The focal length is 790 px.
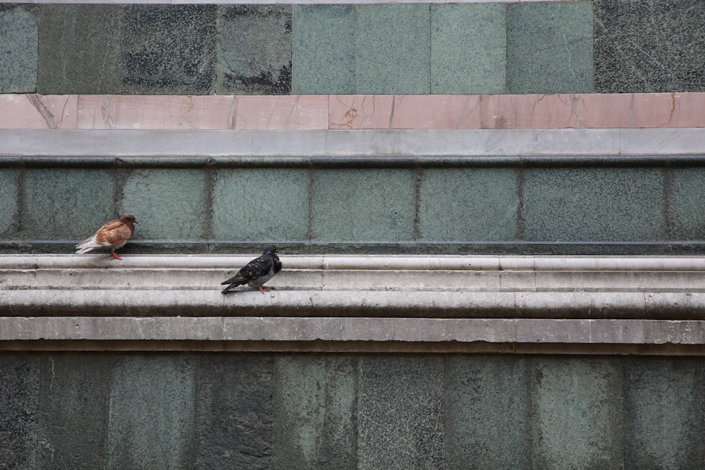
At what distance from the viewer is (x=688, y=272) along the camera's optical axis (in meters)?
7.61

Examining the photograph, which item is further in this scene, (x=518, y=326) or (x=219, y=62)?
(x=219, y=62)

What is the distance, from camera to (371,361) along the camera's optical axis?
297 inches

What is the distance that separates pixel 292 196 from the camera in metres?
8.43

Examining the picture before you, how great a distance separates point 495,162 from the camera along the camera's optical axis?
8273 millimetres

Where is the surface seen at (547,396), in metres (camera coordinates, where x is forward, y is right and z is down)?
(7.43, 1.83, 1.52)

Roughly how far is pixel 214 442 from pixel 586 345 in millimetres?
3605

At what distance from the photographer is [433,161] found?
831cm

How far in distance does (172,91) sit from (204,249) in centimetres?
181

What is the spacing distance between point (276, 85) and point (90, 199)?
235 cm

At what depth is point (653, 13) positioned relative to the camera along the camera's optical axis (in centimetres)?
855

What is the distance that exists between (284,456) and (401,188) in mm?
2976

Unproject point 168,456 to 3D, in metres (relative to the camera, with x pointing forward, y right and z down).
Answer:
(7.51, -1.75, 2.10)

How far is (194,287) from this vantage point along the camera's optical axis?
780cm

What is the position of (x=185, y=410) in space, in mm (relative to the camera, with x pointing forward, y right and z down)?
(7574, -1594, 1679)

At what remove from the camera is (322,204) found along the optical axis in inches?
331

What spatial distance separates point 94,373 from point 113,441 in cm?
67

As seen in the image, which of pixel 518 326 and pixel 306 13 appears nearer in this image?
pixel 518 326

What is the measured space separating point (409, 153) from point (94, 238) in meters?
3.35

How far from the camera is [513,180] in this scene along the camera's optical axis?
8.32 meters
